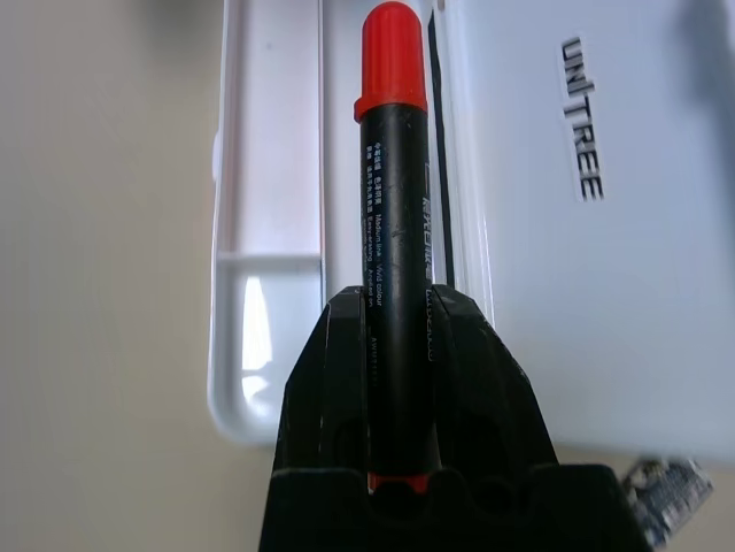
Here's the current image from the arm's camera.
what is distance of the surface at <710, 352> to the camera
=> 99 mm
From this vantage point, how far off is the black marker at <392, 219>?
=> 111 mm
Do you think the surface at <486, 399> or the surface at <210, 510> is closer to the camera?
=> The surface at <486, 399>
please estimate depth for the surface at <505, 96>
=> 162 mm
Could you work out the distance between the black marker at <392, 219> and the surface at <210, 510>?
=> 115 mm
For the surface at <721, 59> and the surface at <30, 506>, which is farther from the camera?
=> The surface at <30, 506>
